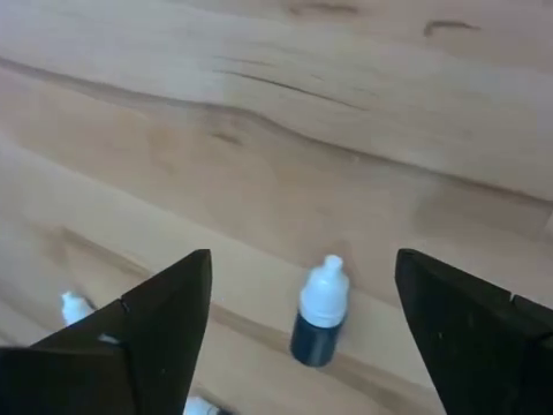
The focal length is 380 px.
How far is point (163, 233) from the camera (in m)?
0.184
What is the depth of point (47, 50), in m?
0.166
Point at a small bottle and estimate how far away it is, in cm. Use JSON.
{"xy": [323, 297], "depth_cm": 13.5}
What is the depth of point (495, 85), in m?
0.097
